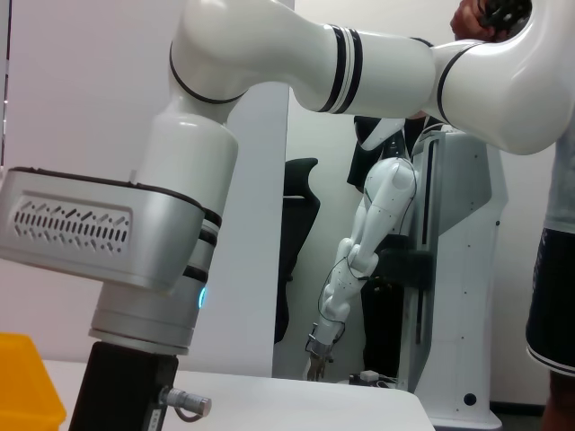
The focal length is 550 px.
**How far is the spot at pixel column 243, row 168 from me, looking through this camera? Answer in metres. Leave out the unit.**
0.777

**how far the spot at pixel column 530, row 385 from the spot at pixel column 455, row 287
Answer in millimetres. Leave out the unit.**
1041

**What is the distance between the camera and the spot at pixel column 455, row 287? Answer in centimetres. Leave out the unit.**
194.7

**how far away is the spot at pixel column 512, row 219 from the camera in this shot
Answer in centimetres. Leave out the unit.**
255.9

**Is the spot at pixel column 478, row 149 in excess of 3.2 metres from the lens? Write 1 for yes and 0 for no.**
0

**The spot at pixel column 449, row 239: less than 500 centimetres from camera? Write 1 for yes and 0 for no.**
1

